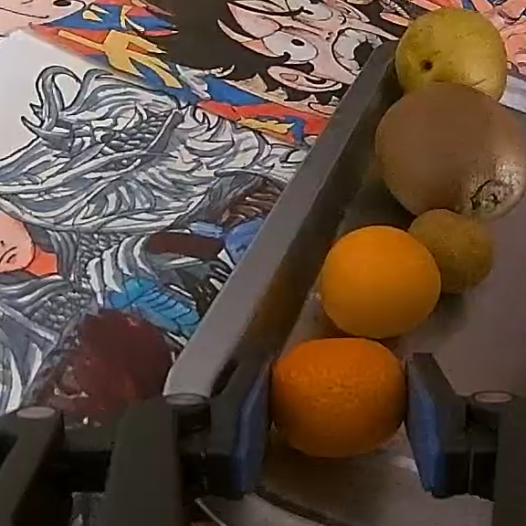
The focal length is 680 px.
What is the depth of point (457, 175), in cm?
22.6
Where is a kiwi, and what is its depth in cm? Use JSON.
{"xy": [450, 151], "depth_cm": 22.9}
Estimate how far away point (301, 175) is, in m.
0.23
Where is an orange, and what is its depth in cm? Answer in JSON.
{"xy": [333, 390], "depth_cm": 13.4}
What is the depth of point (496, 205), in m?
0.23
